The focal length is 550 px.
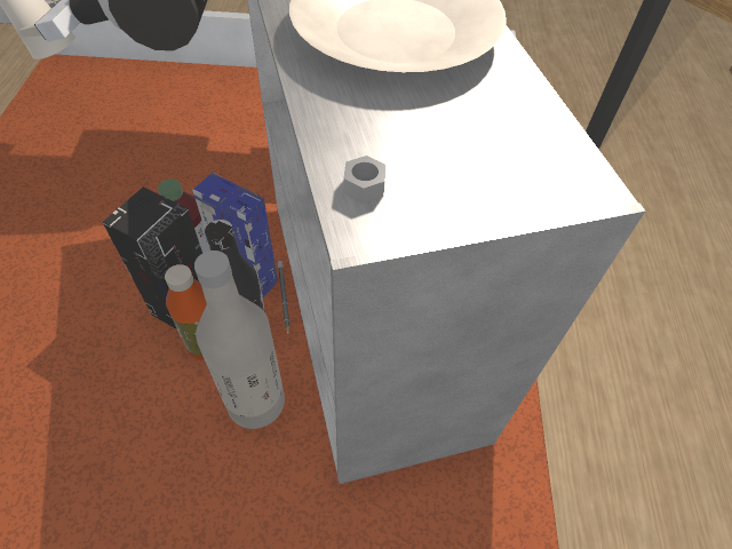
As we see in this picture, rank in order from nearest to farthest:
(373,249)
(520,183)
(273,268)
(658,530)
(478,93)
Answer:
(373,249)
(520,183)
(478,93)
(273,268)
(658,530)

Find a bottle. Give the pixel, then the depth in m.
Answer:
(237, 347), 0.549 m

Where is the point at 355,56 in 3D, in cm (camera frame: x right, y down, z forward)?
(-0.8, -16.8, 42.5)

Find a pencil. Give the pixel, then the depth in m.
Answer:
[284, 295], 0.820 m

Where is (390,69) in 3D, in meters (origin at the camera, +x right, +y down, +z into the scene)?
(0.018, -0.148, 0.396)

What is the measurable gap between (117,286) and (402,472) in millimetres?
499

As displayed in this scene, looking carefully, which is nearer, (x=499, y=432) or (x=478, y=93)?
(x=478, y=93)

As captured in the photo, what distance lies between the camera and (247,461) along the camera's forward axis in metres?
0.682

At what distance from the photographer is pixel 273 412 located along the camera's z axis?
69.7 centimetres

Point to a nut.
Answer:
(367,172)

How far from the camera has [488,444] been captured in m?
0.699

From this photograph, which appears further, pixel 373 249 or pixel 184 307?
pixel 184 307

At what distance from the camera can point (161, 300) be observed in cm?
72.8

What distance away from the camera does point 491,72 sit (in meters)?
0.434

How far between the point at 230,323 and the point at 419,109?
0.893 ft

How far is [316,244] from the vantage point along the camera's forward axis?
60.3 cm

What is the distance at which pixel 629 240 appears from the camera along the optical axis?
5.854ft

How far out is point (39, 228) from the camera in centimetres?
89.0

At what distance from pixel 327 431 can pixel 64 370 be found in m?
0.369

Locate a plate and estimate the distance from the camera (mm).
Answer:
(400,31), 458 mm

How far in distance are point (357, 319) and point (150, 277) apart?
0.415m
